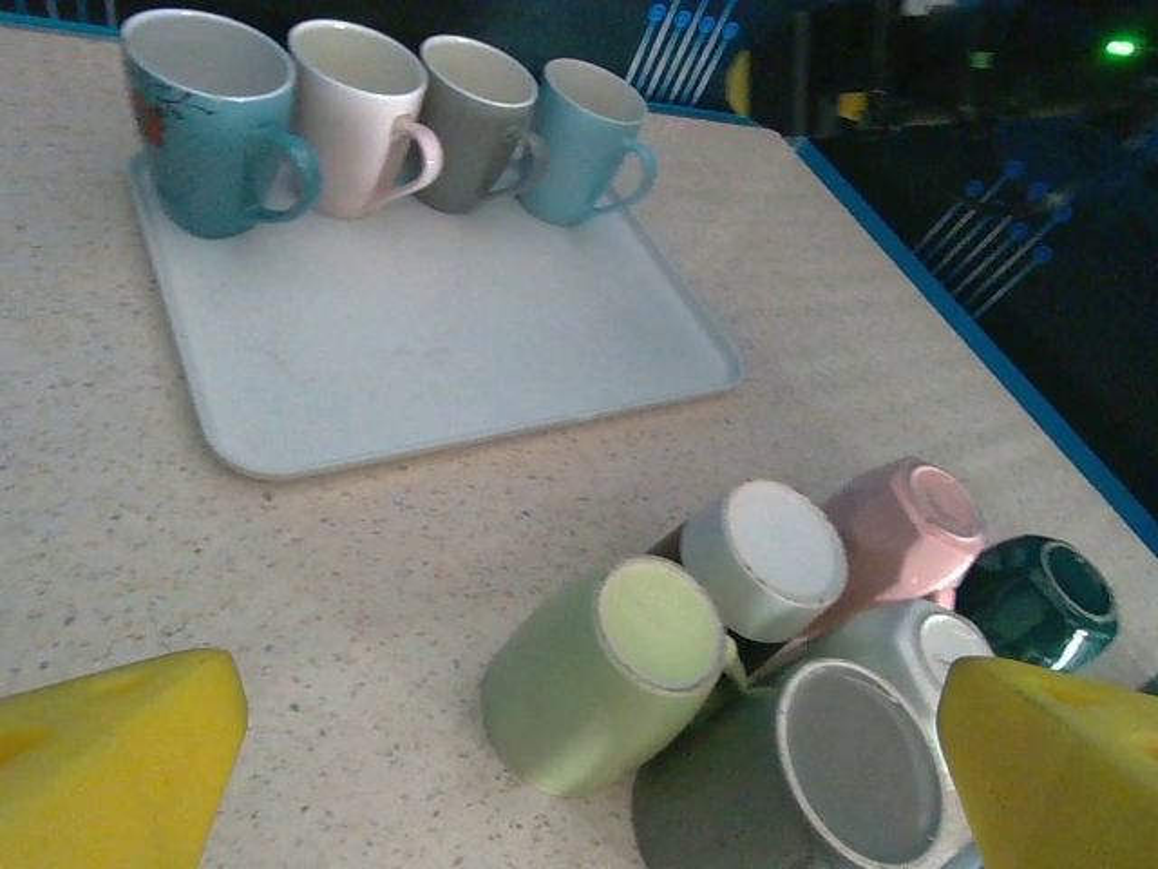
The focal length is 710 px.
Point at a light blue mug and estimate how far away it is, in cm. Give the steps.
Location: (588, 113)
Edges: (581, 222), (607, 72)
Apparent span = sqrt((607 - 581)^2 + (222 - 72)^2) = 152 px
Actual span ≈ 11.5 cm
Distance from the camera = focal length * actual span / apparent span = 710 * 11.5 / 152 = 53.7 cm
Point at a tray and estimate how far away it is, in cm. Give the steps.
Location: (408, 330)
Edges: (168, 313), (739, 380)
Apparent span = sqrt((739 - 168)^2 + (380 - 313)^2) = 575 px
Actual span ≈ 38.5 cm
Distance from the camera = focal length * actual span / apparent span = 710 * 38.5 / 575 = 47.5 cm
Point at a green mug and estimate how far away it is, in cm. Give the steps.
Location: (617, 661)
Edges: (547, 602), (660, 750)
Apparent span = sqrt((660 - 547)^2 + (750 - 602)^2) = 186 px
Actual span ≈ 7.2 cm
Distance from the camera = focal length * actual span / apparent span = 710 * 7.2 / 186 = 27.5 cm
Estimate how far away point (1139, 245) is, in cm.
67.2
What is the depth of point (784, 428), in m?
0.54
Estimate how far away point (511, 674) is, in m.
0.30
